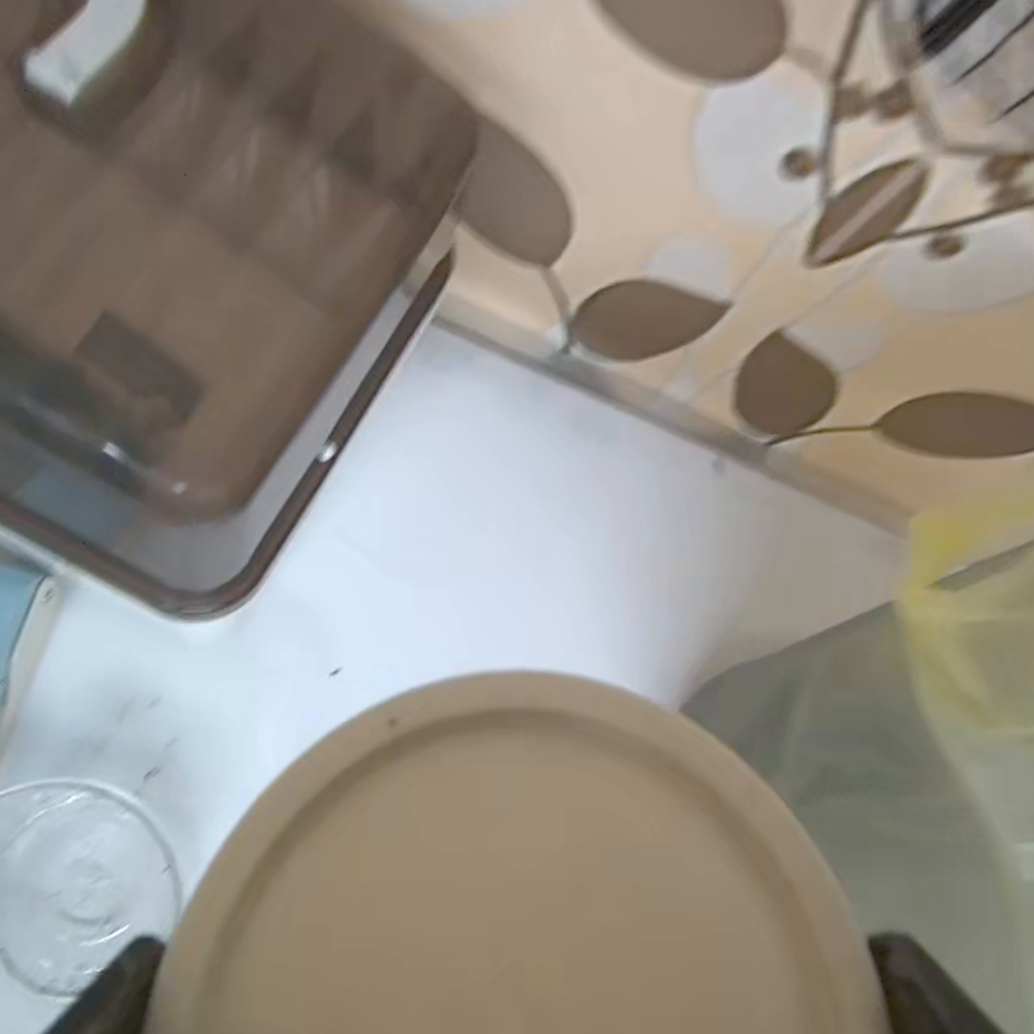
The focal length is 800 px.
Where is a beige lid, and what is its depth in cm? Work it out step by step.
Location: (521, 1014)
Endpoints: (166, 959), (868, 959)
Size in pixels = 868 − 166 = 702 px
Real size ≈ 7.1 cm
Depth = focal length × real size / size in pixels = 800 × 7.1 / 702 = 8.1 cm
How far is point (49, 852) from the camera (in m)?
0.345
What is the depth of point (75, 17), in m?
0.228
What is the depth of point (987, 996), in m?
0.215
